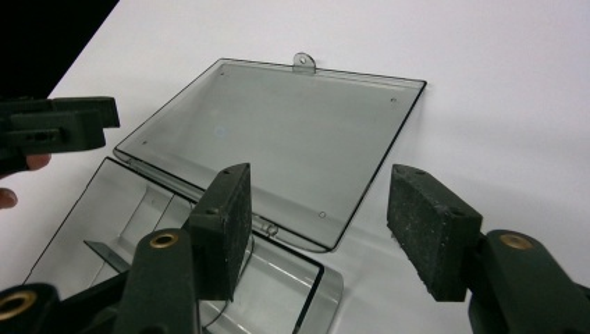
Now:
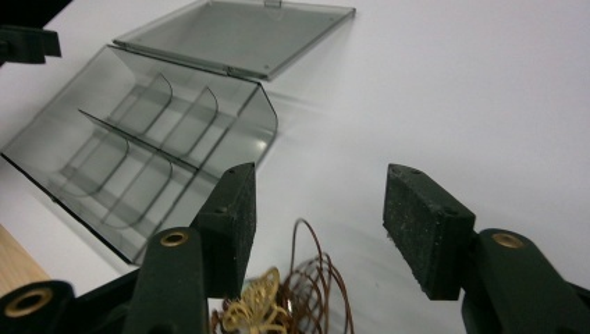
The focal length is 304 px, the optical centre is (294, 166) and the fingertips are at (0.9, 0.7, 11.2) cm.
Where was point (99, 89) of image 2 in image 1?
[103, 212]
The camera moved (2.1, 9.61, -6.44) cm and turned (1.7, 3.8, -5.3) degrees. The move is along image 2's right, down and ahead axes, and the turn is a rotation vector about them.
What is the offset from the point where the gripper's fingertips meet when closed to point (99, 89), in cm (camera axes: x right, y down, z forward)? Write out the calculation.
Match in image 1: (103, 212)
Lens distortion: small
Without the rotation = (103, 212) rotated by (-1.7, -3.8, 5.3) degrees = (69, 204)
Shift in y = 204 - 89 = 115 px
Pixels from centre = 204 - 166 = 38 px
Depth = (focal length × move down - pixels from centre × move ahead) / shift = (304 × 9.61 - 38 × (-6.44)) / 115 = (2921.44 - (-244.72)) / 115 = 3166.16 / 115 = 27.5 cm
Right of the camera ≈ -17.8 cm
Down from the camera ≈ -7.0 cm
From the fingertips = (right, down, depth) - fingertips = (-17.8, -7.0, 27.5) - (0.9, 0.7, 11.2) = (-18.7, -7.7, 16.3) cm
If I closed now, would that point be between the fingertips? no
